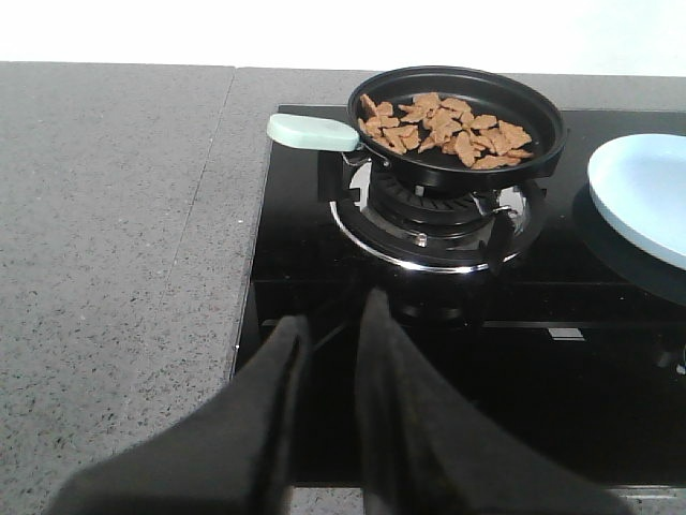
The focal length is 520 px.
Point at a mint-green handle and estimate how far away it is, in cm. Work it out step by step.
Position in the image: (313, 131)
Opposite edges: (267, 128), (359, 139)
Size in the image = sqrt((359 - 267)**2 + (139 - 128)**2) = 93 px
True size ~ 6.1 cm
Distance from the camera = focal length * true size / size in the image = 520 * 6.1 / 93 = 34.1 cm
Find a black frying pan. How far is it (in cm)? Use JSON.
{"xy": [537, 161], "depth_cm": 35.4}
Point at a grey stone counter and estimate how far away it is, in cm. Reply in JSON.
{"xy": [118, 248], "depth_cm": 41.5}
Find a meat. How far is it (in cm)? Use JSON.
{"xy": [450, 120], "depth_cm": 42.2}
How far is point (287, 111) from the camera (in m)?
0.58
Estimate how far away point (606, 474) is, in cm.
28.8
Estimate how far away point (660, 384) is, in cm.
33.0
